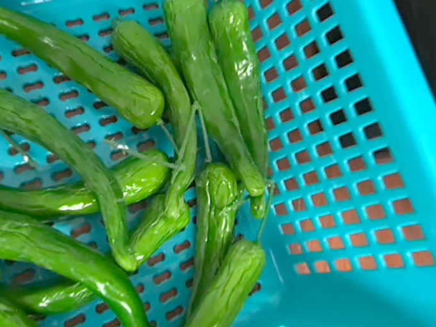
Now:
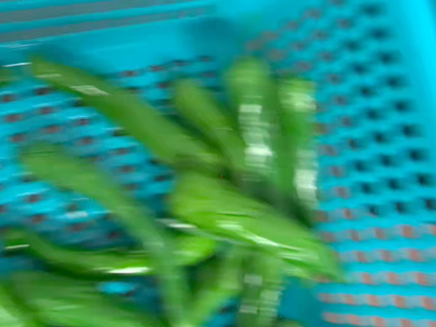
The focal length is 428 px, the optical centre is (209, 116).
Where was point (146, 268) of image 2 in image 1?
[90, 203]
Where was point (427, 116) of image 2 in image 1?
[346, 16]
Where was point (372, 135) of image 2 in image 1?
[302, 49]
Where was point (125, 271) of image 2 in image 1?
[68, 208]
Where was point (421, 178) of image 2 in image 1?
[348, 82]
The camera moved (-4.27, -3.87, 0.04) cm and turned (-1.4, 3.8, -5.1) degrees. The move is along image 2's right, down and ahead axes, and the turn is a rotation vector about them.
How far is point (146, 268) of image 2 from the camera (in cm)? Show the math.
Match in image 1: (90, 203)
Lens distortion: small, but non-square pixels can throw off triangulation
Depth by eye ≈ 18.9 cm
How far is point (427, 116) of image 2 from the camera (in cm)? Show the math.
Match in image 1: (346, 16)
Lens distortion: small, but non-square pixels can throw off triangulation
Depth by eye ≈ 18.0 cm
